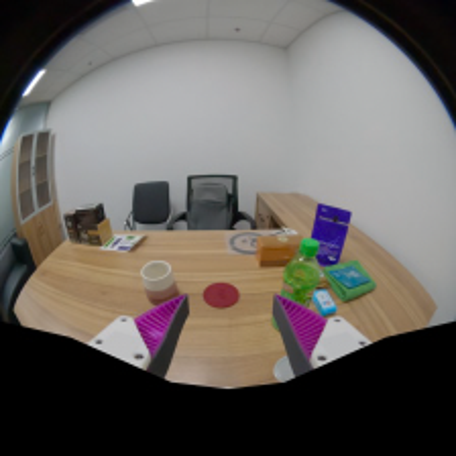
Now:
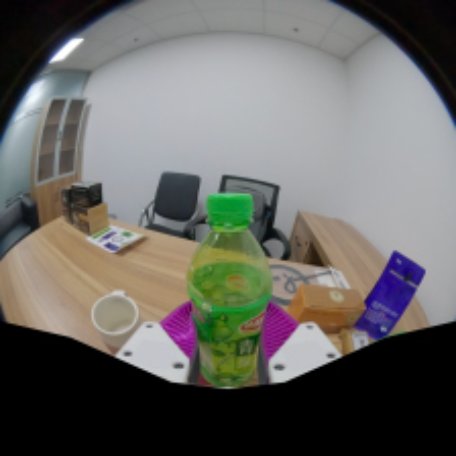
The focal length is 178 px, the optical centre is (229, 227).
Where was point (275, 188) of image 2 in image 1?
[234, 178]
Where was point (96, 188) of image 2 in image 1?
[100, 207]
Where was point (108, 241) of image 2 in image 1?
[119, 245]
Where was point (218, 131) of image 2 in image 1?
[176, 138]
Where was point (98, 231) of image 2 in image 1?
[106, 241]
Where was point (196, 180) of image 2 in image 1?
[165, 185]
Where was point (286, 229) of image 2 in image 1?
[250, 210]
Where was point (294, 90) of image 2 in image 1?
[238, 88]
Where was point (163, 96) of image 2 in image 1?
[123, 115]
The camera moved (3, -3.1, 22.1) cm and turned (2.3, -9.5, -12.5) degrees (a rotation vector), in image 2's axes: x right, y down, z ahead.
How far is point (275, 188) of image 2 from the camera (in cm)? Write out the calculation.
Same point in image 1: (234, 178)
Lens distortion: small
Corrected for the turn = (234, 178) rotated by (-2.3, 9.5, 12.5) degrees = (273, 190)
Disparity in x = 273 - 275 = -2 px, too small to triangulate
Depth ≈ 120.0 cm
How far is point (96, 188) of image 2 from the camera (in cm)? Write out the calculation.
Same point in image 1: (100, 207)
Lens distortion: too large to triangulate
Depth ≈ 43.6 cm
